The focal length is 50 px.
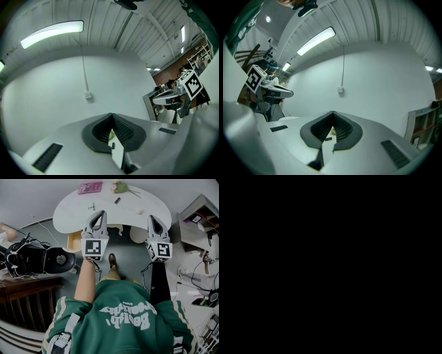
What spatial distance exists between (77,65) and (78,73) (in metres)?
0.174

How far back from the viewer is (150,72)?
140.10 inches

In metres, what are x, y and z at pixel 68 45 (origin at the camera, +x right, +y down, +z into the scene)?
(-0.952, -0.967, 0.854)

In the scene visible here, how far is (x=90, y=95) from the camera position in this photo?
66.7 centimetres

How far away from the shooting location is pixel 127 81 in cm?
100.6

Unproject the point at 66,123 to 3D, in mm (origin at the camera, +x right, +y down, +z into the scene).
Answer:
(-530, 444, 481)

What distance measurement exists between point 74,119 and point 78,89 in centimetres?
39.9

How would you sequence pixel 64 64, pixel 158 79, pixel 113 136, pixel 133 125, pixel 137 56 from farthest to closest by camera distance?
pixel 158 79
pixel 137 56
pixel 64 64
pixel 113 136
pixel 133 125

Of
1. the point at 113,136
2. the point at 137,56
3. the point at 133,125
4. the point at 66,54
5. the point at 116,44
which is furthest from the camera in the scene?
the point at 137,56

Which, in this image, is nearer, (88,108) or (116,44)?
(88,108)

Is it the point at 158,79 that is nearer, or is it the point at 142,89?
the point at 142,89

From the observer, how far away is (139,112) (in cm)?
84.0

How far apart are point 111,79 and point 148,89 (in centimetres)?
101.2

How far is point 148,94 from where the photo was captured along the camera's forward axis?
98.7 cm

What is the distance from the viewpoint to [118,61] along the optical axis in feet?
3.880

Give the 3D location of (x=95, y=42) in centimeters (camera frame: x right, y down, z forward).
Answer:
(-34.2, -111.4, 107.6)

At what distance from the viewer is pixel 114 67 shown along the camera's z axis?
3.473 ft

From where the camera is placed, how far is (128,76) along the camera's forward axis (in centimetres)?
108.1

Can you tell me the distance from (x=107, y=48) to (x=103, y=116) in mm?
1632

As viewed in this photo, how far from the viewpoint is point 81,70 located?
31.77 inches

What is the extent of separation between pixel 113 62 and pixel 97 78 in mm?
534

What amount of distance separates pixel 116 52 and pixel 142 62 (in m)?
1.080

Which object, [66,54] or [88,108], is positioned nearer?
[88,108]
